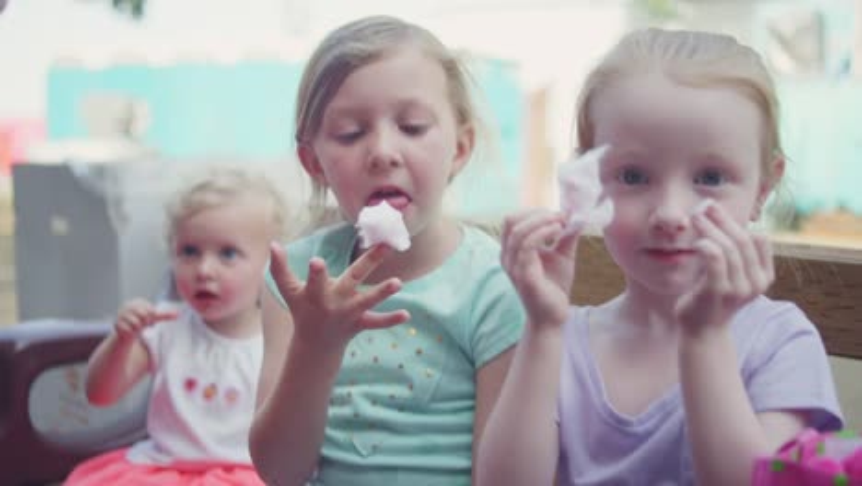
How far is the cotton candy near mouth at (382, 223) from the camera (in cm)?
78.1
